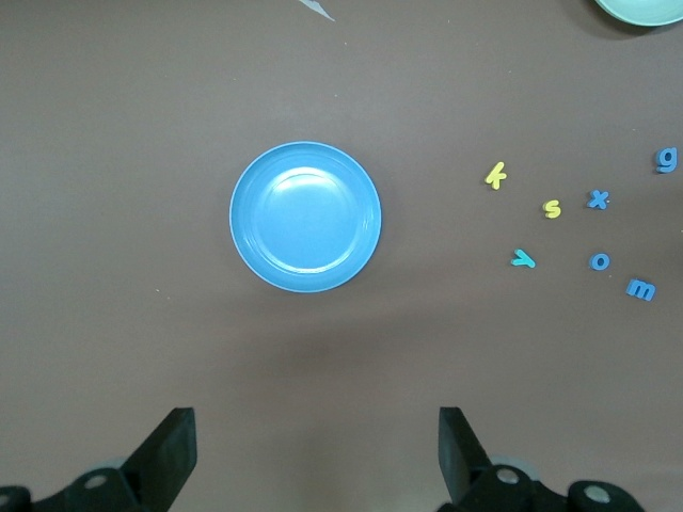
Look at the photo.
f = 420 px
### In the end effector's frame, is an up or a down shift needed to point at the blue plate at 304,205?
up

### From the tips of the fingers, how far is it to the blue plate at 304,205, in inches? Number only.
16.5

